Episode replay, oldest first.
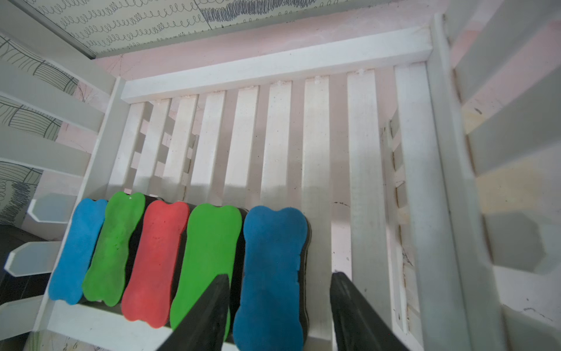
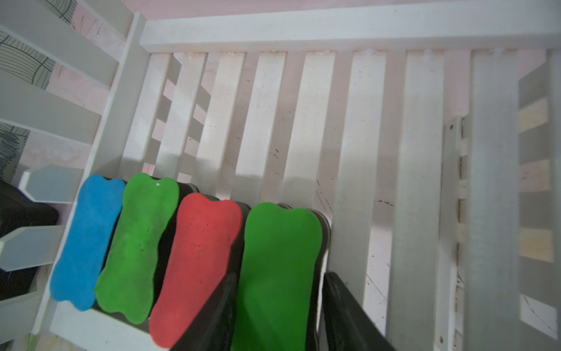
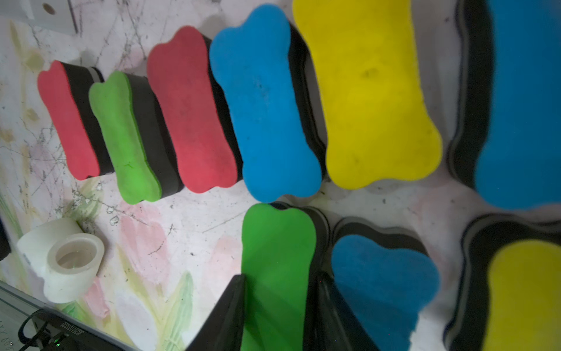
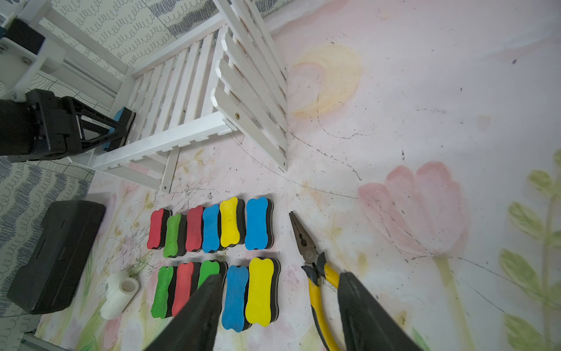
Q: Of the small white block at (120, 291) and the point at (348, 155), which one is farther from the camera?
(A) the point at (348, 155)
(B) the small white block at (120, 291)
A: (B)
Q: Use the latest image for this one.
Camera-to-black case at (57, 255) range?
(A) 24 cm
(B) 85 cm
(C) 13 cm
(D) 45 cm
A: (D)
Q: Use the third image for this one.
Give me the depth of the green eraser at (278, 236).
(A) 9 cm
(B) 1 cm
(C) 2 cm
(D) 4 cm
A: (A)
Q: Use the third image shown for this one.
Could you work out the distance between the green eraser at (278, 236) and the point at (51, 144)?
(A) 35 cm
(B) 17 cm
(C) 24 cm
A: (C)
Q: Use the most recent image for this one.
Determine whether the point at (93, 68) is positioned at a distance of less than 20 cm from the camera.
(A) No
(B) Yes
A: (A)
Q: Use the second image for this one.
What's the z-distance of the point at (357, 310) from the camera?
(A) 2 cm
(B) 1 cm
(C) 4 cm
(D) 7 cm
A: (D)
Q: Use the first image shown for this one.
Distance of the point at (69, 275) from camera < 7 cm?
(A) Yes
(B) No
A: (B)
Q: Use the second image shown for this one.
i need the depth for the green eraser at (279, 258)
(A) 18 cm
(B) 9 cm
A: (B)
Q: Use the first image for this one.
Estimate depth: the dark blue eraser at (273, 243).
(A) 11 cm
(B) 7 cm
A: (A)
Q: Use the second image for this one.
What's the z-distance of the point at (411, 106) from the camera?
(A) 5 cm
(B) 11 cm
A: (B)
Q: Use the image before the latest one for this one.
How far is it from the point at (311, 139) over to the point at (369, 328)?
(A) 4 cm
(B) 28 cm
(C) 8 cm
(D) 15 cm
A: (C)
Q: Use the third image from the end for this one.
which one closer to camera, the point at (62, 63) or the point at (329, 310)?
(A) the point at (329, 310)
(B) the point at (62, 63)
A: (A)
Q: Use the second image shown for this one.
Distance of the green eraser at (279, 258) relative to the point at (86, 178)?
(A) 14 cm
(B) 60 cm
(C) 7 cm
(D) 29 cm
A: (A)
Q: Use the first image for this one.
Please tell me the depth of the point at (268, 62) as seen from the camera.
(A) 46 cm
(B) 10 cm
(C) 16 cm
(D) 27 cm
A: (C)
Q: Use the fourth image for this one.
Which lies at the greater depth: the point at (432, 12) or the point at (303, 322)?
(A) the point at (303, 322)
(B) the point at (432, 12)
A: (B)
